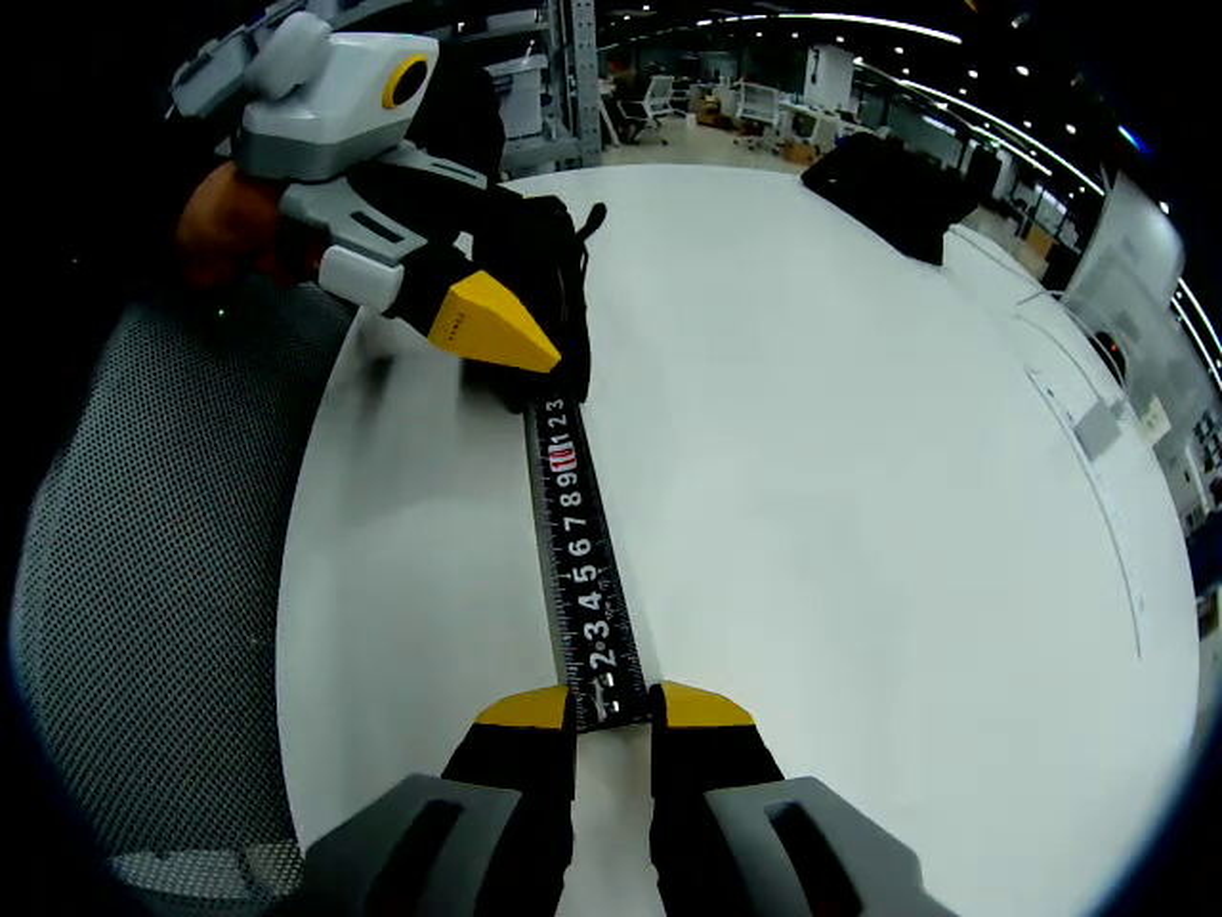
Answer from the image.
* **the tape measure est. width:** 2.3 cm.
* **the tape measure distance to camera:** 11.6 cm.
